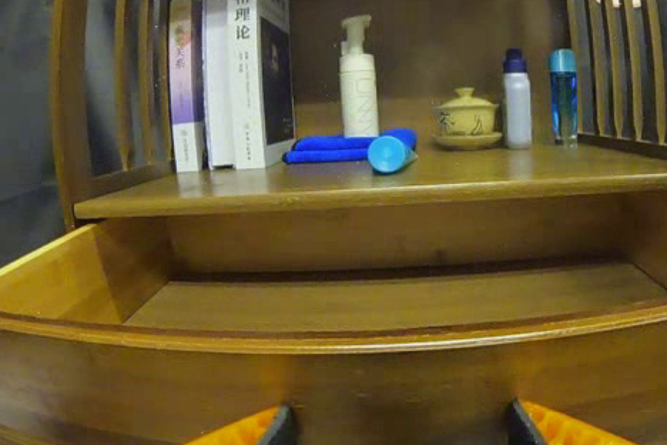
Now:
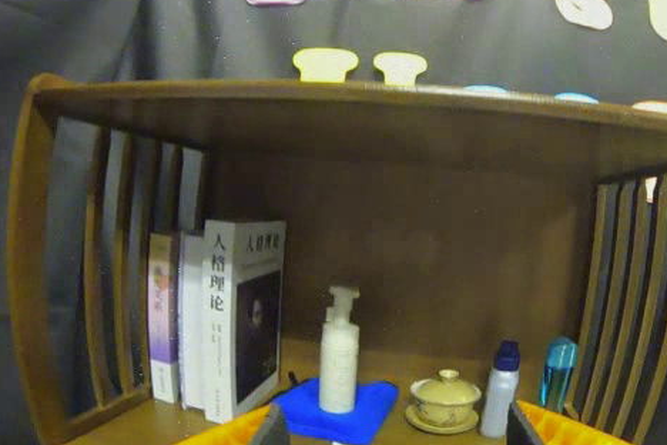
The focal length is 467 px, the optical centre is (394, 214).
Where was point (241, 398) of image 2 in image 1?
[269, 141]
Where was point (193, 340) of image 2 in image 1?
[218, 83]
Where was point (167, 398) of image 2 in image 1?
[191, 167]
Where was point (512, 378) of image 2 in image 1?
[524, 80]
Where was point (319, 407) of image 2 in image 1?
[345, 136]
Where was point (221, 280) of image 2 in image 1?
[246, 11]
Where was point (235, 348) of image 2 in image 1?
[262, 83]
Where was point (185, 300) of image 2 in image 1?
[209, 45]
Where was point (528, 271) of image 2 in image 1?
[512, 14]
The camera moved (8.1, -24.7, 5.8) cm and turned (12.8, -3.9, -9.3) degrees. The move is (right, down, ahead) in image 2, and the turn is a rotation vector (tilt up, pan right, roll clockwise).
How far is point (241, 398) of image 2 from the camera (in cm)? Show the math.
Same point in image 1: (269, 141)
Lens distortion: too large to triangulate
Estimated depth ≈ 48.5 cm
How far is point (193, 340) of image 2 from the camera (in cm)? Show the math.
Same point in image 1: (218, 83)
Lens distortion: too large to triangulate
Estimated depth ≈ 46.6 cm
